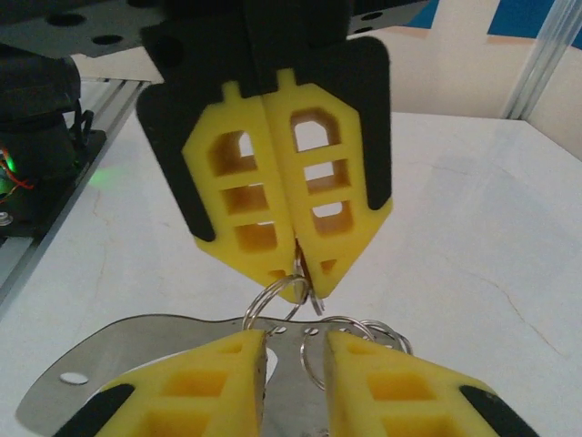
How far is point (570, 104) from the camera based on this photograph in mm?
624

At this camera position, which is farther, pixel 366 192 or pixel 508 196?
pixel 508 196

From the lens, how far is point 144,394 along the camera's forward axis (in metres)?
0.062

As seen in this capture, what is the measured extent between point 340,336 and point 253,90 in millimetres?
59

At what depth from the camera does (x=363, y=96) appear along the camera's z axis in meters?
0.073

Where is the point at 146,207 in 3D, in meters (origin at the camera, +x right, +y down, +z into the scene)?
(-0.147, -0.012, 0.369)

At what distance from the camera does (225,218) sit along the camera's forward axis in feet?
0.287

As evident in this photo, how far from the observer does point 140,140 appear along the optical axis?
0.476m

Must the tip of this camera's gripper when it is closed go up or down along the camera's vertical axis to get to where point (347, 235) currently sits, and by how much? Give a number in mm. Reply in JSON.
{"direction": "up", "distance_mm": 29}

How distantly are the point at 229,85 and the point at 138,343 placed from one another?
23.3cm

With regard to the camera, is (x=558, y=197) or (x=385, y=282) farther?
(x=558, y=197)

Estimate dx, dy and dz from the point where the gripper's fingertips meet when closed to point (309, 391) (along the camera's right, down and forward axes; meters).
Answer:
(0.012, 0.080, 0.141)

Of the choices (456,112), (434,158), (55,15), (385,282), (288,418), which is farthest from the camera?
(456,112)

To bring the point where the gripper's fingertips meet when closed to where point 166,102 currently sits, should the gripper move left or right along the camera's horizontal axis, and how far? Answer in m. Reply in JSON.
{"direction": "left", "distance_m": 0.027}

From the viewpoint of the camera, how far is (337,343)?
8.1cm

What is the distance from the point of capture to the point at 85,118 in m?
0.429

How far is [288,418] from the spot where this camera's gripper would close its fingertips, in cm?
15.5

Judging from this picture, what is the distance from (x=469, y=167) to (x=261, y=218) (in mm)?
503

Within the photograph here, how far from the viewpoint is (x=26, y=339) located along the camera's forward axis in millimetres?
247

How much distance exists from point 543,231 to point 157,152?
0.457 metres

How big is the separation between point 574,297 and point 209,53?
396 mm

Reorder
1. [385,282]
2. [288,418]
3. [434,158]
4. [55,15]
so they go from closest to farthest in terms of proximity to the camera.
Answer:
1. [55,15]
2. [288,418]
3. [385,282]
4. [434,158]

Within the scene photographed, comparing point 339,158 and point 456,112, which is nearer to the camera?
point 339,158

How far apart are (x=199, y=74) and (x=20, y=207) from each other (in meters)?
0.359

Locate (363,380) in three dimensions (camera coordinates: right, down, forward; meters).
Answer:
(0.014, 0.030, 0.067)

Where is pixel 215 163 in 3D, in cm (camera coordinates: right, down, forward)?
(-1.7, -1.3, 8.3)

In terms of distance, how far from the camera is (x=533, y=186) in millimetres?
483
